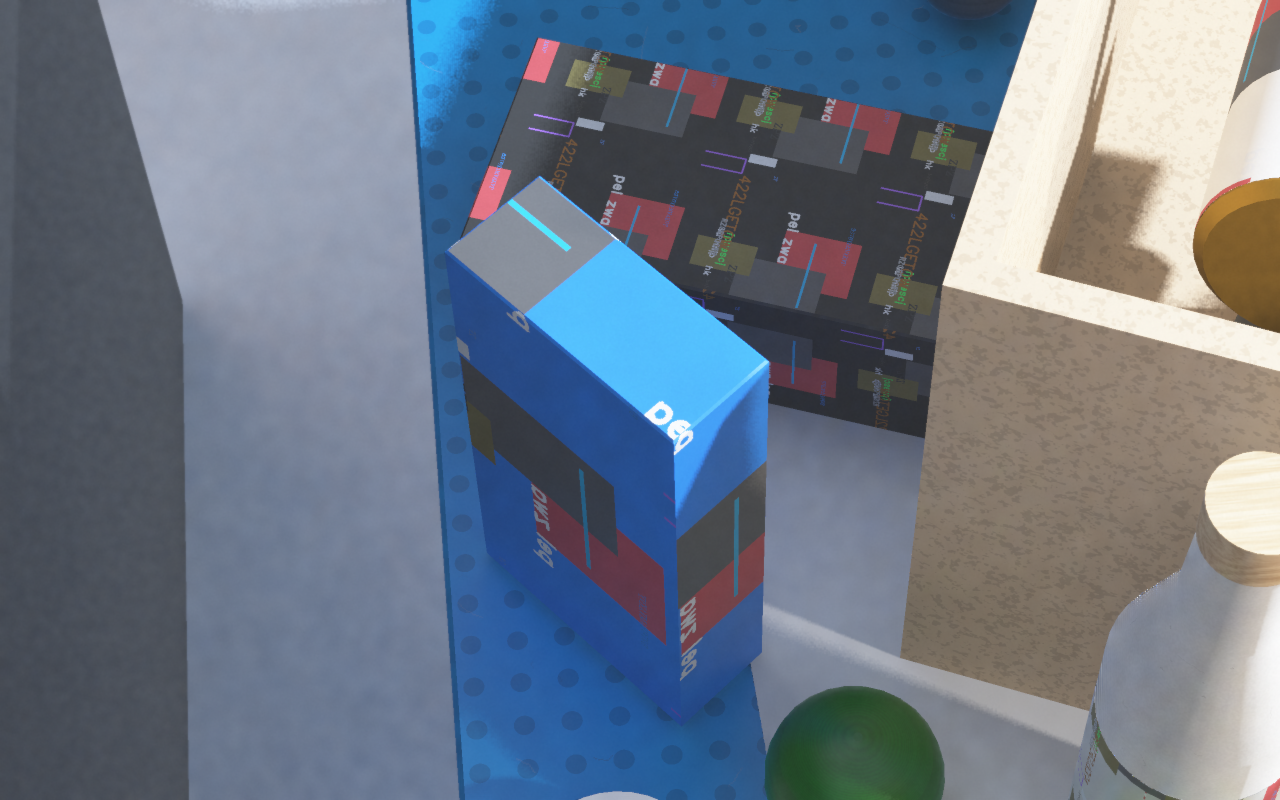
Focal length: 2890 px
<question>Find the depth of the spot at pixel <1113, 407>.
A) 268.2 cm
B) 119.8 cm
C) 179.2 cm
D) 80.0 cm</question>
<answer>D)</answer>
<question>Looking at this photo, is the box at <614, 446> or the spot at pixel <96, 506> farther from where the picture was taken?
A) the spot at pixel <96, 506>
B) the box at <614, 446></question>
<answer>A)</answer>
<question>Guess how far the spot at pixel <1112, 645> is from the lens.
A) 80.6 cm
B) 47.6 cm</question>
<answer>A)</answer>
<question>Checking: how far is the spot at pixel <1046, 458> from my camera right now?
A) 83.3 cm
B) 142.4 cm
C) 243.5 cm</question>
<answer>A)</answer>
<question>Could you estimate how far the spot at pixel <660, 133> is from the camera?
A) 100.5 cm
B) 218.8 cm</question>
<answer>A)</answer>
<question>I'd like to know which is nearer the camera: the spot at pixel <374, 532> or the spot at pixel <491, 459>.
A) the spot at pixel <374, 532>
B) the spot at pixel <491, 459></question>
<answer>B)</answer>
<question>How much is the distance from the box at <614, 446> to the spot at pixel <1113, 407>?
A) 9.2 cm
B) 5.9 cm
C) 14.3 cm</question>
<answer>C)</answer>
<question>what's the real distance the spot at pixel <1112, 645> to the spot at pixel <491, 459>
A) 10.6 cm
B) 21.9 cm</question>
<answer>B)</answer>
